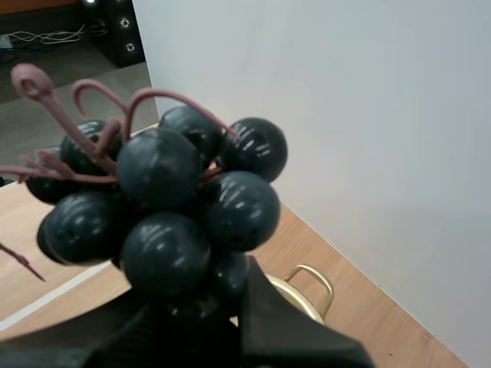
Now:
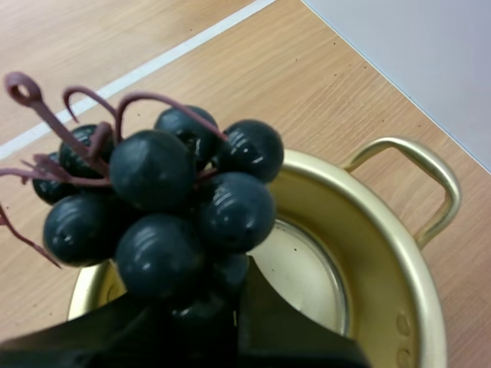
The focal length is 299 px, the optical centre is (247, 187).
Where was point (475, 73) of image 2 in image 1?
[346, 228]
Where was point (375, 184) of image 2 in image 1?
[308, 288]
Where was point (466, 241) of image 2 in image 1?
[360, 319]
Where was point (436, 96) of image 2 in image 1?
[334, 237]
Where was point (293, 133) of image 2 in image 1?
[259, 260]
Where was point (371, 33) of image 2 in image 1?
[298, 203]
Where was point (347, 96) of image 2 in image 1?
[288, 237]
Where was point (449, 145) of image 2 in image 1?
[346, 263]
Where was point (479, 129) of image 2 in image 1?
[357, 254]
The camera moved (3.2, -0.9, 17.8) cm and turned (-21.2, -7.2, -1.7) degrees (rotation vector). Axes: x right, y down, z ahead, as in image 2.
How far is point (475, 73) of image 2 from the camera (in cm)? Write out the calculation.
Same point in image 1: (346, 228)
Lens distortion: small
With the camera's turn undone = (346, 228) rotated by (21.2, 7.2, 1.7) degrees = (393, 119)
Disparity in x = 393 - 475 = -82 px
Pixels from centre = 393 - 247 = 146 px
Depth = (focal length · move right - pixels from centre · move ahead) / disparity = (299 · 3.2 - 146 · 17.8) / (-82) = (956.8 - 2598.8) / (-82) = -1642 / (-82) = 20.0 cm
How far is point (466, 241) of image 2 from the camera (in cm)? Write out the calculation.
Same point in image 1: (360, 319)
Lens distortion: small
With the camera's turn undone = (360, 319) rotated by (21.2, 7.2, 1.7) degrees = (391, 208)
Disparity in x = 391 - 466 = -75 px
Pixels from centre = 391 - 247 = 144 px
Depth = (focal length · move right - pixels from centre · move ahead) / disparity = (299 · 3.2 - 144 · 17.8) / (-75) = (956.8 - 2563.2) / (-75) = -1606.4 / (-75) = 21.4 cm
